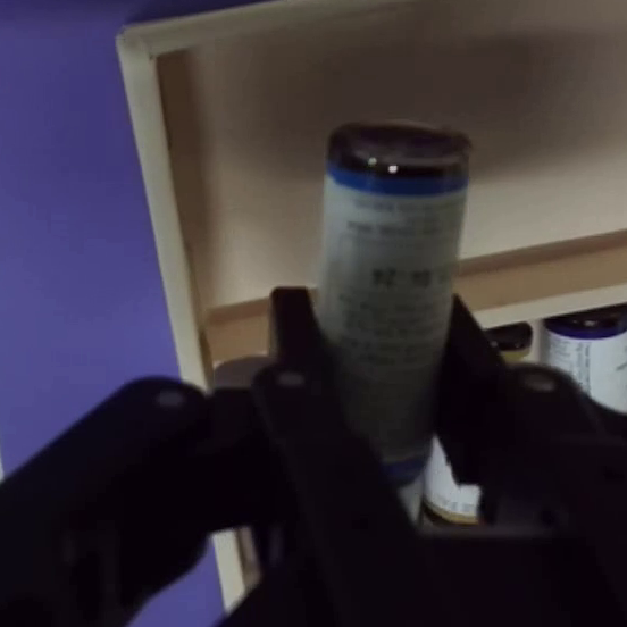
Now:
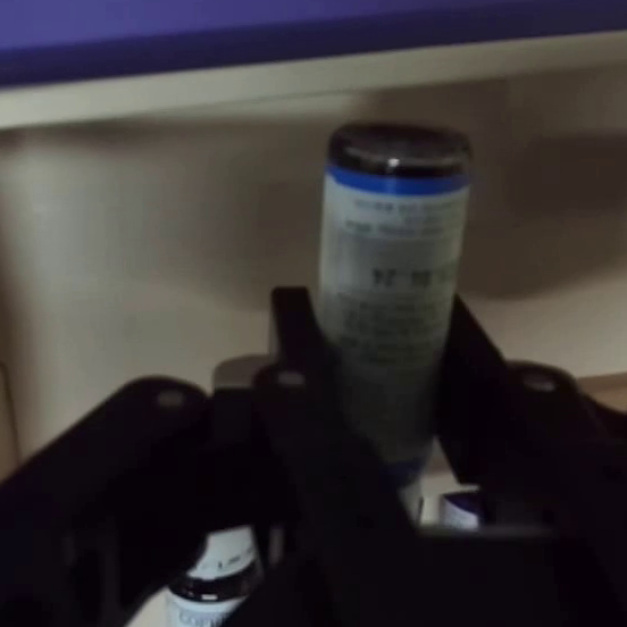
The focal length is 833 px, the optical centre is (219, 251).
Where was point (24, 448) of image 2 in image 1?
[206, 314]
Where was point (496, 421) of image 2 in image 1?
on the gripper
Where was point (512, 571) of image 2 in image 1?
on the gripper
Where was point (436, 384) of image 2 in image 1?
on the gripper
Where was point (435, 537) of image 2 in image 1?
on the gripper
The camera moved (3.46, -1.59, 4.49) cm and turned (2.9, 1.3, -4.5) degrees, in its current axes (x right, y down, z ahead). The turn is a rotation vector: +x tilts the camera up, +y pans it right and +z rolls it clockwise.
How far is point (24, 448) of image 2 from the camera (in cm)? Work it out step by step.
Same point in image 1: (206, 314)
Lens distortion: small
Corrected for the turn = (206, 314) rotated by (-2.9, -1.3, 4.5) degrees = (180, 355)
Parallax in x = 180 - 24 = 156 px
Pixels from centre = 180 - 219 = -39 px
Depth = (focal length × move right - pixels from centre × move ahead) / parallax = (833 × 3.46 - (-39) × 4.49) / 156 = (2882.18 - (-175.11)) / 156 = 3057.29 / 156 = 19.6 cm
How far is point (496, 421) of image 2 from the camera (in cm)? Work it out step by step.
Same point in image 1: it moves with the camera, so can't triangulate
Depth by eye ≈ 12.4 cm
